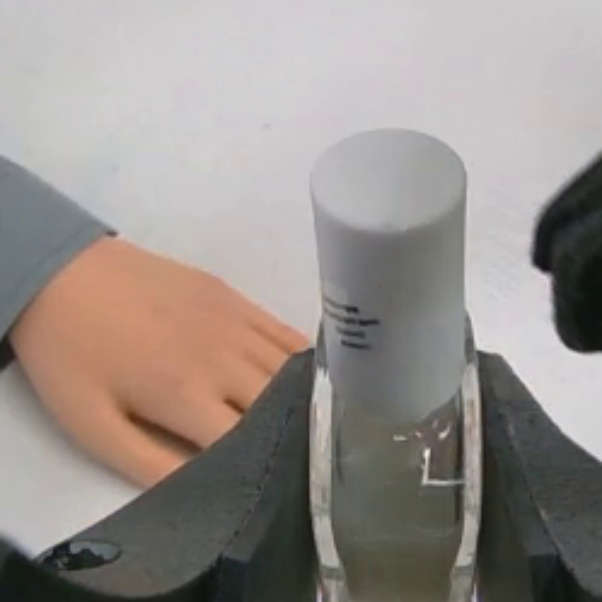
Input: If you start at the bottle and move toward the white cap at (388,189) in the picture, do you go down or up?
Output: Up.
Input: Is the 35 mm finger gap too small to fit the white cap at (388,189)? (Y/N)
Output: N.
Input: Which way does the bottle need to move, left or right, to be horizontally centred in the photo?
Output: Left.
